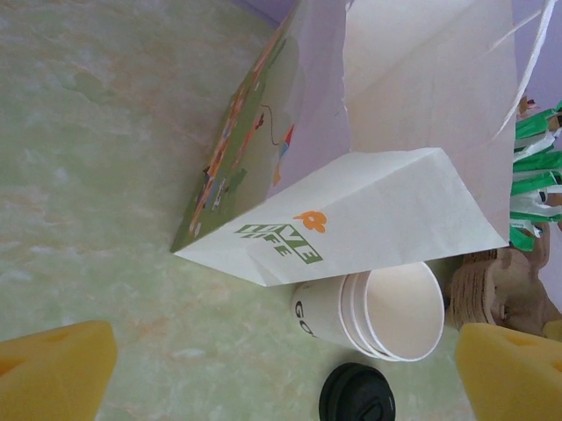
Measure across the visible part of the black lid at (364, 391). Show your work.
True size ≈ 7.9 cm
Endpoints: (321, 391), (392, 391)
Size in the image = 392 - 321 = 71 px
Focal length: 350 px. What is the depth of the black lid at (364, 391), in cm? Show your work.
Distance = focal length * true size / size in the image = 350 * 7.9 / 71 = 38.9 cm
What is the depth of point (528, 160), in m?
0.299
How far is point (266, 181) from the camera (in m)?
0.179
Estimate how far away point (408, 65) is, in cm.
30.0
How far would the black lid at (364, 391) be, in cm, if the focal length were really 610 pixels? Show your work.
Distance = focal length * true size / size in the image = 610 * 7.9 / 71 = 67.9 cm
